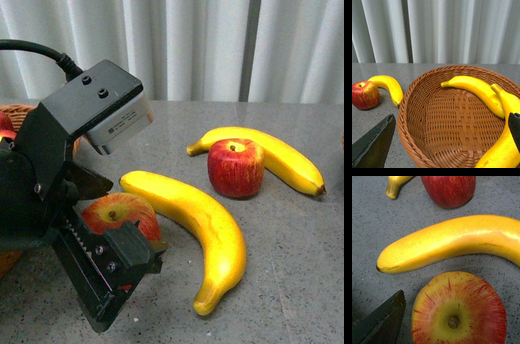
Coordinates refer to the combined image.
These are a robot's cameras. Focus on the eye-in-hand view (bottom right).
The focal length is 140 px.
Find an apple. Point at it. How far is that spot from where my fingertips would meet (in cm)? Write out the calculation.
Where the fingertips would meet: at (459, 291), depth ≈ 10.2 cm
Apple: at (459, 310), depth ≈ 8.7 cm
Ahead = object depth - fingertip depth = 8.7 - 10.2 = -1.5 cm
Right of the fingertips ≈ -0.1 cm
Down from the fingertips ≈ 0.9 cm
Distance = √(ahead² + right² + down²) = √((-1.5)² + (-0.1)² + 0.9²) = 1.8 cm
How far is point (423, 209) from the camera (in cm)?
20.9
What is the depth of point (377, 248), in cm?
19.1
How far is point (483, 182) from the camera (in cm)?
20.8
